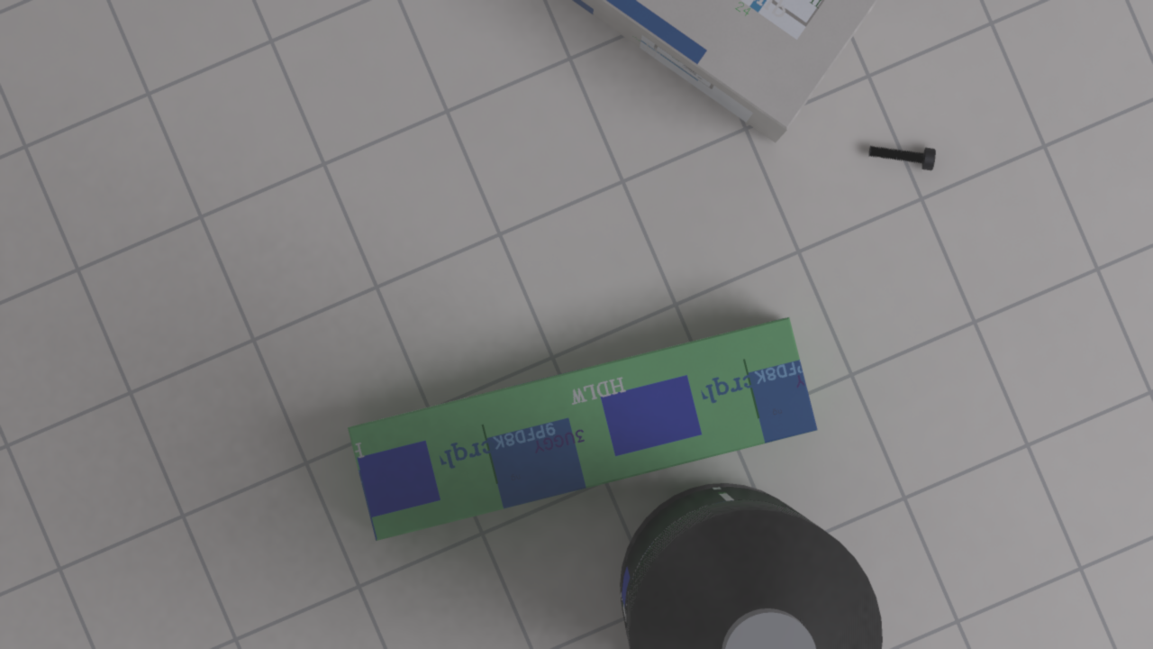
Range to the bolt located at (906, 156)? (in feet)
Answer: 4.2
How far is the box located at (582, 428) to the bolt located at (906, 156)? (in feet)
Answer: 0.6
How far back from the lens is pixel (525, 426)? (in feet)
Answer: 4.1
